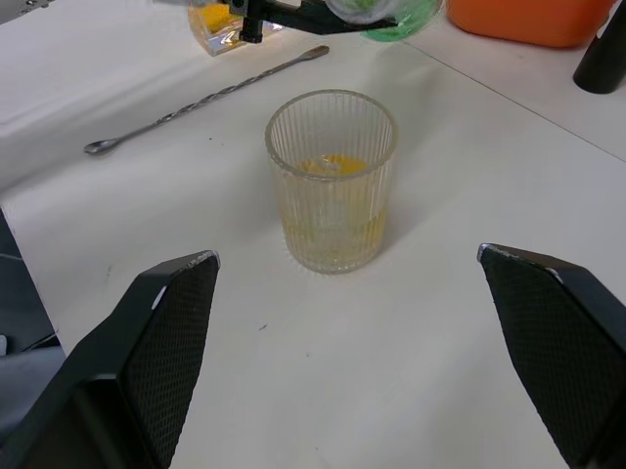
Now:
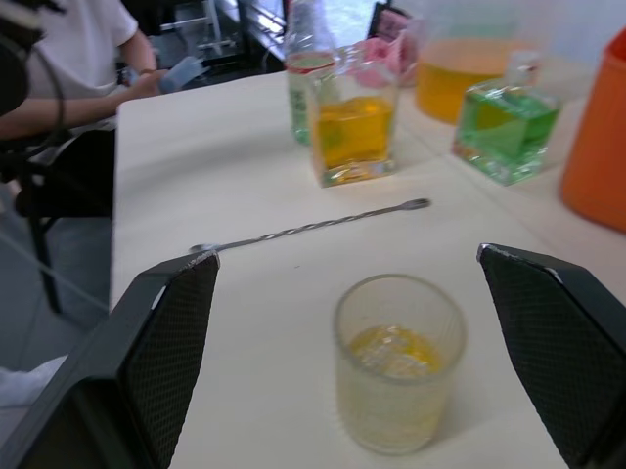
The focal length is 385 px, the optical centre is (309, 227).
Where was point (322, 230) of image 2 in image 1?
[224, 98]
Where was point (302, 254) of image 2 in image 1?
[211, 126]
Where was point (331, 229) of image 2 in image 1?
[233, 95]
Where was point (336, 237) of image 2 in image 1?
[242, 102]
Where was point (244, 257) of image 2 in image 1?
[148, 143]
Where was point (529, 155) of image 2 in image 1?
out of view
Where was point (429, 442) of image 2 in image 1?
[379, 250]
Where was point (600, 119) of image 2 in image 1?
out of view
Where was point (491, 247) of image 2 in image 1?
on the gripper
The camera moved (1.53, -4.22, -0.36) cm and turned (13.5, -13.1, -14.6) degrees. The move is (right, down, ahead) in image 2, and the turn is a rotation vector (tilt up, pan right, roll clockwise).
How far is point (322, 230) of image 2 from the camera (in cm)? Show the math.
Same point in image 1: (224, 98)
Lens distortion: small
Without the rotation = (224, 98) rotated by (-13.5, 13.1, 14.6) degrees = (336, 189)
Disparity in y = 189 - 230 = -41 px
Pixels from centre = 189 - 227 = -38 px
Depth = (focal length * move down - pixels from centre * move ahead) / disparity = (385 * (-4.22) - (-38) * (-0.36)) / (-41) = (-1624.7 - 13.68) / (-41) = -1638.38 / (-41) = 40.0 cm
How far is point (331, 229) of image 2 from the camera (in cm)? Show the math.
Same point in image 1: (233, 95)
Lens distortion: small
Without the rotation = (233, 95) rotated by (-13.5, 13.1, 14.6) degrees = (345, 188)
Disparity in y = 188 - 229 = -41 px
Pixels from centre = 188 - 227 = -39 px
Depth = (focal length * move down - pixels from centre * move ahead) / disparity = (385 * (-4.22) - (-39) * (-0.36)) / (-41) = (-1624.7 - 14.04) / (-41) = -1638.74 / (-41) = 40.0 cm
